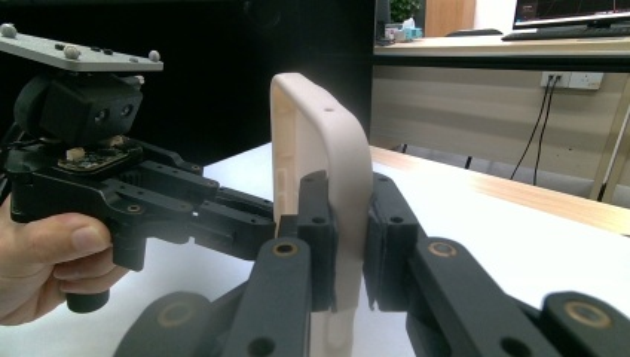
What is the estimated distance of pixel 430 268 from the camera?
6.4 cm

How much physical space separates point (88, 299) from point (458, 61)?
1.154m

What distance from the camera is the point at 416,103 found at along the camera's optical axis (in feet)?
5.252

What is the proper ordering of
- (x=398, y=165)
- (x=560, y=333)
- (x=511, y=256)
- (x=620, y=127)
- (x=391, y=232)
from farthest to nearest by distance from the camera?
(x=620, y=127) → (x=398, y=165) → (x=511, y=256) → (x=391, y=232) → (x=560, y=333)

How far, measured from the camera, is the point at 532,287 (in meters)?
0.263

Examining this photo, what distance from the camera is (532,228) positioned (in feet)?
1.078

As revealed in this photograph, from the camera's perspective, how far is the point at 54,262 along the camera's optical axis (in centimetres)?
15.5

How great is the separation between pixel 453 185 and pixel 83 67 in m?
0.406

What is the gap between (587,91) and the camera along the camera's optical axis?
1.118 meters

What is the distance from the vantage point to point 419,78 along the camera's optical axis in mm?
1537

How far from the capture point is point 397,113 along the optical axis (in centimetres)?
170.1

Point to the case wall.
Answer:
[327, 140]

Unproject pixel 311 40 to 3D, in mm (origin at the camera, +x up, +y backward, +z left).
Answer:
(633, -1493, 15)

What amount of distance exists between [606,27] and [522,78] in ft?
1.449

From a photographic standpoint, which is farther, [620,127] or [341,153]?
[620,127]

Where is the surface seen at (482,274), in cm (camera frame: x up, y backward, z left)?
(-1.9, -6.2, -3.3)

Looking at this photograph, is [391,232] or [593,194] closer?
[391,232]

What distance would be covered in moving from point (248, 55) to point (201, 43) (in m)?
0.233
